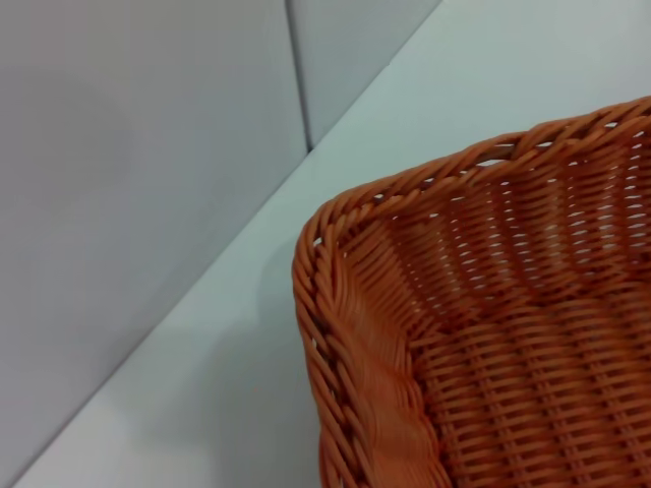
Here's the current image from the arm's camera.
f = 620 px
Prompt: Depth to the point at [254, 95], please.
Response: 28.1 cm

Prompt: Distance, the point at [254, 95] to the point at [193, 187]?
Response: 5.0 cm

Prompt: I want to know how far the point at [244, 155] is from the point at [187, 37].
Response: 8.2 cm

